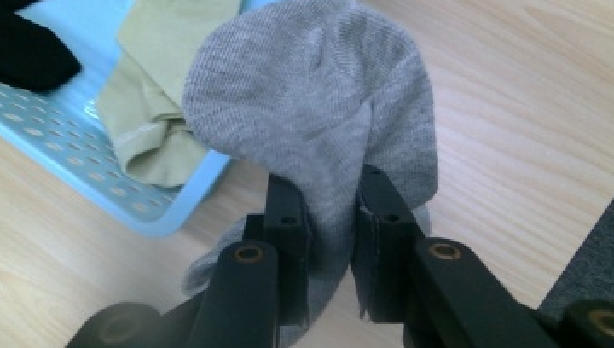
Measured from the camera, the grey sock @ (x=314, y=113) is 9.8 cm away.
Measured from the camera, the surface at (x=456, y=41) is 24.9 cm away.
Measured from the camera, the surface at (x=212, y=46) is 9.4 cm away.
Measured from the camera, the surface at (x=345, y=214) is 9.3 cm away.
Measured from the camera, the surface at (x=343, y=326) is 25.8 cm away.
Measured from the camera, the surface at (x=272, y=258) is 6.9 cm away.
